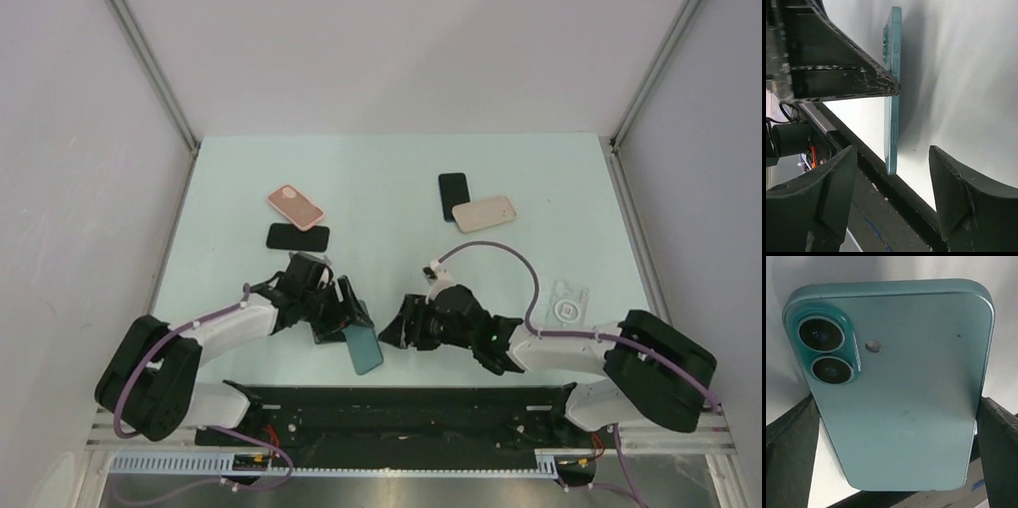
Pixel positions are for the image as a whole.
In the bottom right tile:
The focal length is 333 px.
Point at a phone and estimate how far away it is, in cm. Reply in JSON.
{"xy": [900, 388], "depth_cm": 13.4}
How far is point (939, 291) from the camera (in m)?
0.102
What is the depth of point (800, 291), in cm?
10.5
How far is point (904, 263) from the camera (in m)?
0.139
